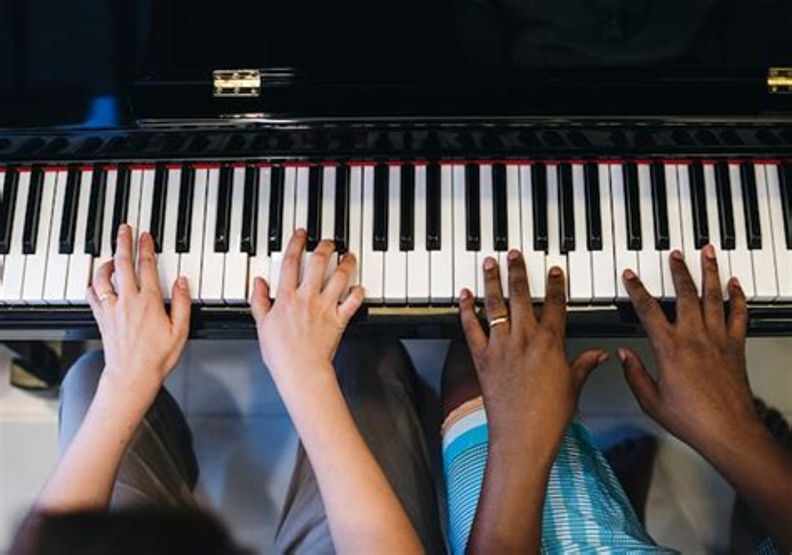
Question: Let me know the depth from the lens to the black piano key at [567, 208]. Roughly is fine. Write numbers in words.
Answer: four feet

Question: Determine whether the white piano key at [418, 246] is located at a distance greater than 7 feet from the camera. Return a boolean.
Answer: false

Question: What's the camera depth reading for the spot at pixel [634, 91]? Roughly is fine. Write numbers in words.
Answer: four feet

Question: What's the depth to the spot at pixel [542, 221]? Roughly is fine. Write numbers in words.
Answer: four feet

